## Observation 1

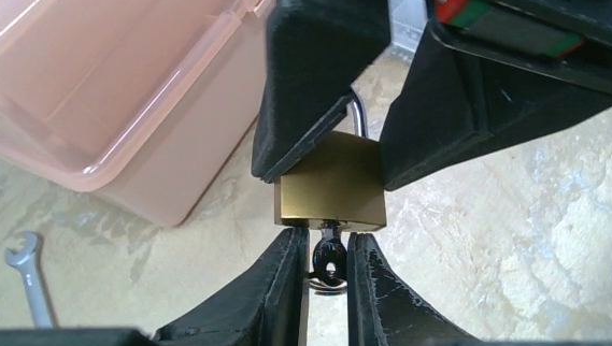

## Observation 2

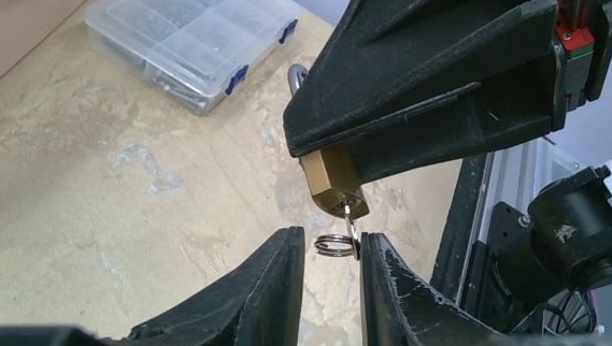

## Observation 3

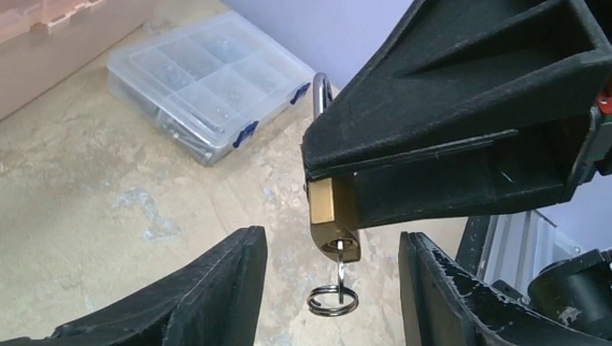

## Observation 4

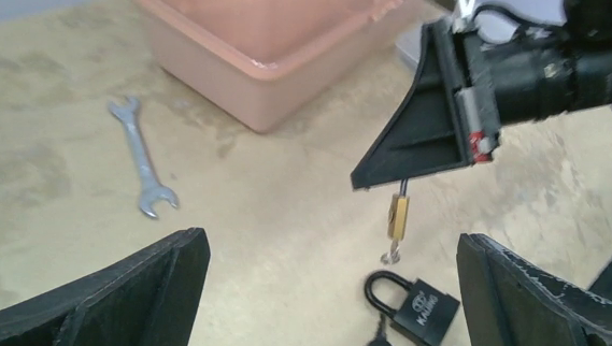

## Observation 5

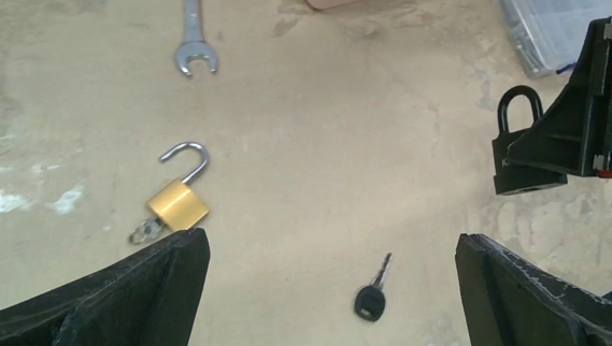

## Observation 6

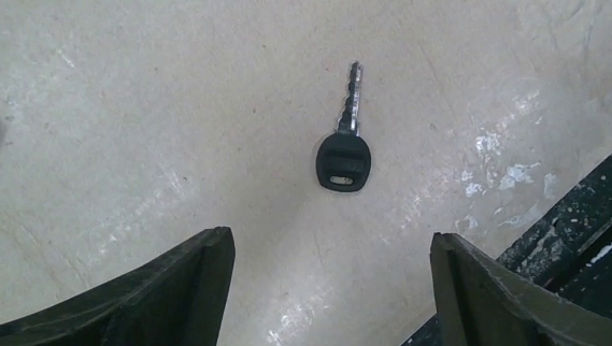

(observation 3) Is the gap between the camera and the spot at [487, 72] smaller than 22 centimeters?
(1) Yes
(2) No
1
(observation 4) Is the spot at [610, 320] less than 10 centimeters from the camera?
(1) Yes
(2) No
1
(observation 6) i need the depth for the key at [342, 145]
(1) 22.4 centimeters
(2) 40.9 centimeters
1
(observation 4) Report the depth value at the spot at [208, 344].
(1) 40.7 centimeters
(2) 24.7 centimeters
1
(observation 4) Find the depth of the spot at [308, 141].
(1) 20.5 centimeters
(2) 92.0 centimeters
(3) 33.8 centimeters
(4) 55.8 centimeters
4
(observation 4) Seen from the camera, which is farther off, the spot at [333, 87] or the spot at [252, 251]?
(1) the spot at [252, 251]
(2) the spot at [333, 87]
2
